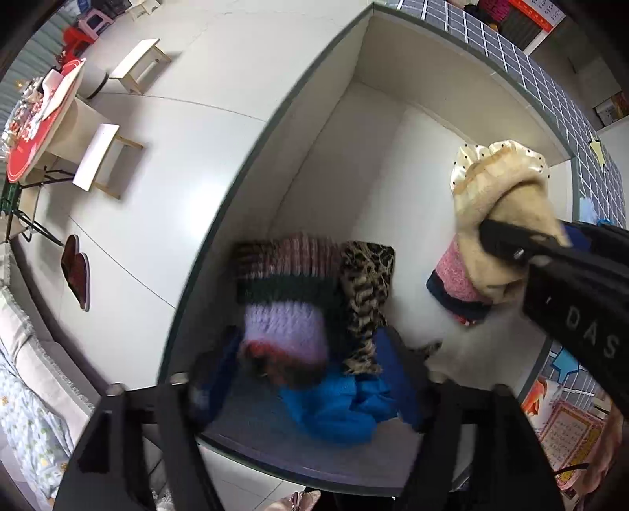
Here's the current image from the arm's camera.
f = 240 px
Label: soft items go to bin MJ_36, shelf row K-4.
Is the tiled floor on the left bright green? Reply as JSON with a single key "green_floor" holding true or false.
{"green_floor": false}
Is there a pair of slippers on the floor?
Yes, there is.
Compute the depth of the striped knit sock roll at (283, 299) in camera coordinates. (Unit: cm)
10.2 cm
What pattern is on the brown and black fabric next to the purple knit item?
Leopard print
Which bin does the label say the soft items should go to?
The label says the soft items go to bin MJ_36.
